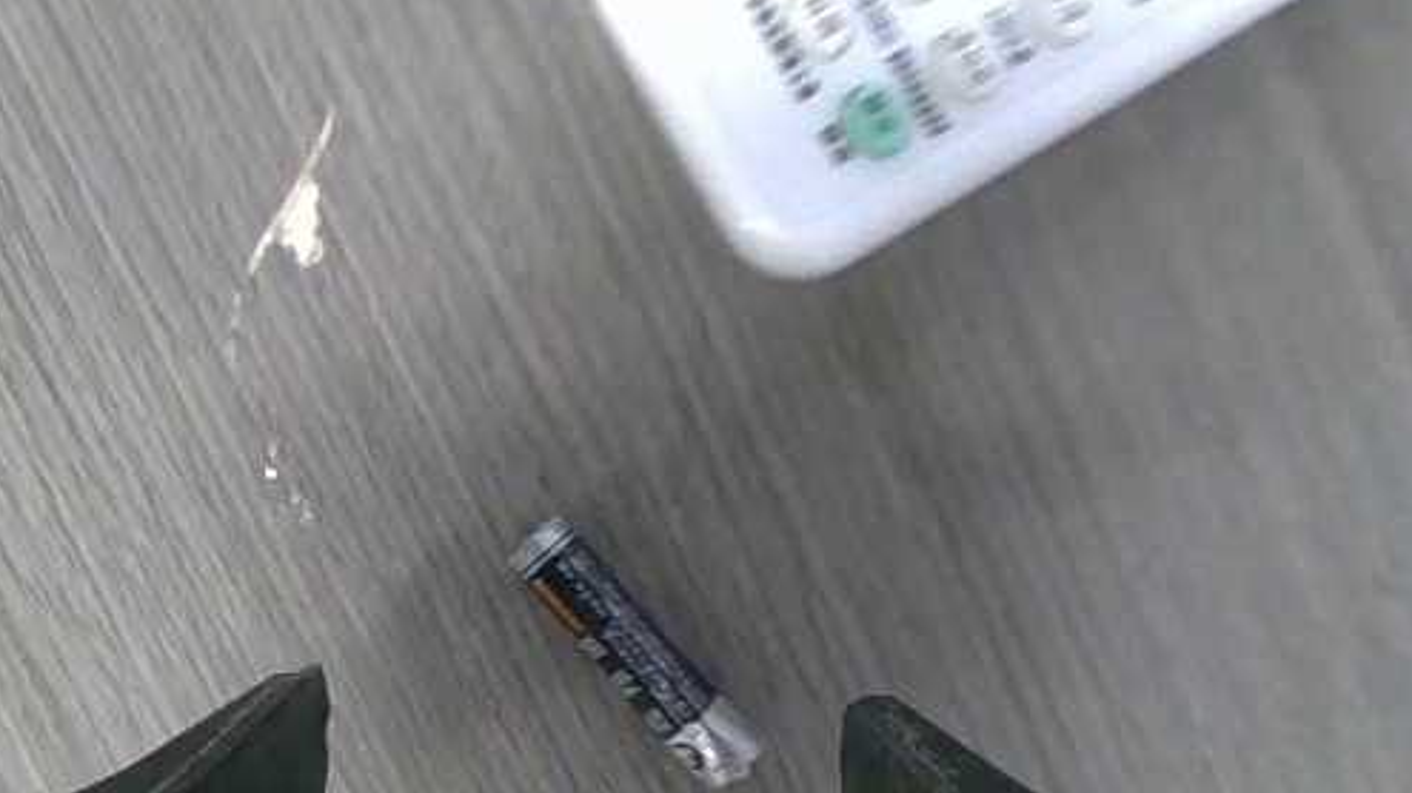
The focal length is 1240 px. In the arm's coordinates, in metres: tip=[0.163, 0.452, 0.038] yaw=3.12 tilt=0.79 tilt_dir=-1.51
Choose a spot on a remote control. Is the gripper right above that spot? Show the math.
Remote control: pixel (877, 32)
Going straight down, the gripper lands at: (593, 678)
Gap right in the picture ≈ 0.033 m
Gap up in the picture ≈ 0.078 m
Picture right, in the arm's axes = (cos(yaw), sin(yaw)) = (cos(3.12), sin(3.12)) = (-1.000, 0.022)
Picture up, in the arm's axes = (-sin(yaw), cos(yaw)) = (-0.022, -1.000)
Move = gap right · picture right + gap up · picture up = 0.033 · (-1.000, 0.022) + 0.078 · (-0.022, -1.000) = (-0.035, -0.077) m
Target = tip + move = (0.163, 0.452) + (-0.035, -0.077) = (0.128, 0.375) m
Distance to move = √((-0.035)² + (-0.077)²) = 0.085 m
Lined up (within 0.02 m)? 0.085 ≥ 0.02, so no
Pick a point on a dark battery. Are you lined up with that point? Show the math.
Dark battery: pixel (557, 566)
Going straight down, the gripper lands at: (593, 678)
Gap right in the picture ≈ -0.004 m
Gap up in the picture ≈ 0.016 m
Picture right, in the arm's axes = (cos(yaw), sin(yaw)) = (cos(3.12), sin(3.12)) = (-1.000, 0.022)
Picture up, in the arm's axes = (-sin(yaw), cos(yaw)) = (-0.022, -1.000)
Move = gap right · picture right + gap up · picture up = -0.004 · (-1.000, 0.022) + 0.016 · (-0.022, -1.000) = (0.004, -0.016) m
Target = tip + move = (0.163, 0.452) + (0.004, -0.016) = (0.167, 0.436) m
Distance to move = √(0.004² + (-0.016)²) = 0.016 m
Lined up (within 0.02 m)? 0.016 < 0.02, so yes
